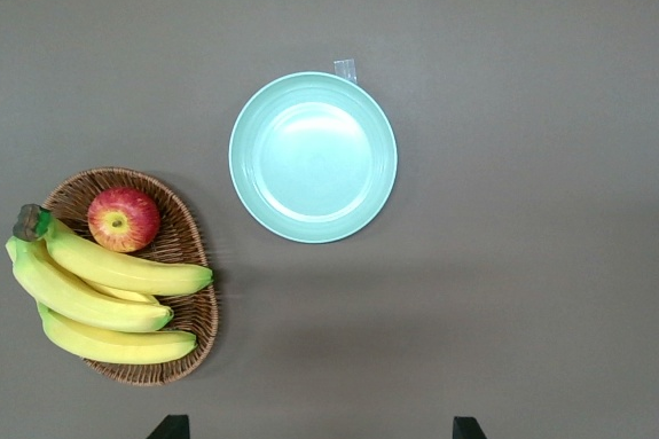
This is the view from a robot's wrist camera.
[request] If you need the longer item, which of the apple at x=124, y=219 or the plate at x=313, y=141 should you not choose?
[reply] The apple.
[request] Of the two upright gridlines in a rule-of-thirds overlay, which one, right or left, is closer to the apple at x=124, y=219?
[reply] Left.
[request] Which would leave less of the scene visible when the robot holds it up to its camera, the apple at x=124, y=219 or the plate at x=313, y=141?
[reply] The plate.
